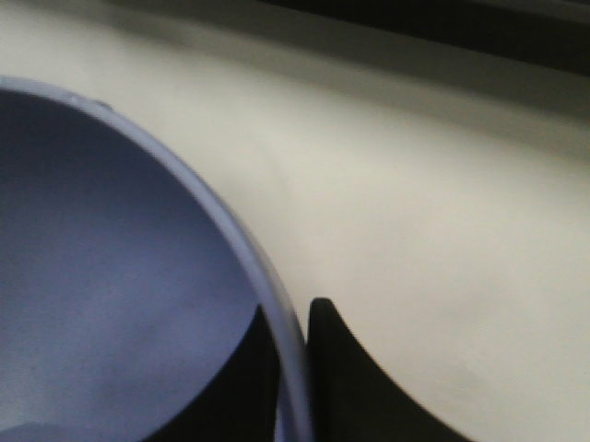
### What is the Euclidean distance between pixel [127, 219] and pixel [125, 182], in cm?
1.4 cm

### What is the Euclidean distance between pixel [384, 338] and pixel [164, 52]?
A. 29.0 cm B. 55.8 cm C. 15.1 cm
A

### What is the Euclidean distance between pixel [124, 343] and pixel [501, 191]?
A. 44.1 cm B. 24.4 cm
B

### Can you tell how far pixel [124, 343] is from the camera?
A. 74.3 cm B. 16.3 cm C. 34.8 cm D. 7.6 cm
B

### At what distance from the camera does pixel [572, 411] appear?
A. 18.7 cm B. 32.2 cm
B

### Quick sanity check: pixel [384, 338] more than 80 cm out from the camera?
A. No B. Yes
A

